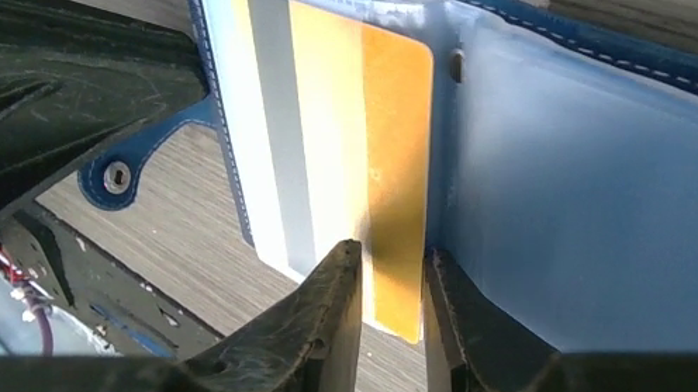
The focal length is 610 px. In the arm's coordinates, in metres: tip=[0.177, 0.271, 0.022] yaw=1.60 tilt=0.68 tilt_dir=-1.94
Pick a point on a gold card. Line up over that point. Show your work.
Gold card: pixel (395, 132)
Where the gripper would land: (394, 255)
Gap right in the image ~ 0.001 m
Gap up in the image ~ 0.036 m
Image right, in the arm's axes = (cos(yaw), sin(yaw)) = (cos(1.60), sin(1.60)) = (-0.029, 1.000)
Image up, in the arm's axes = (-sin(yaw), cos(yaw)) = (-1.000, -0.029)
Move = gap right * image right + gap up * image up = 0.001 * (-0.029, 1.000) + 0.036 * (-1.000, -0.029) = (-0.036, 0.000) m
New position = tip + move = (0.177, 0.271) + (-0.036, 0.000) = (0.141, 0.271) m
Distance to move = sqrt((-0.036)**2 + 0.000**2) = 0.036 m
Lined up before moving (within 0.02 m)? 0.036 >= 0.02, so no
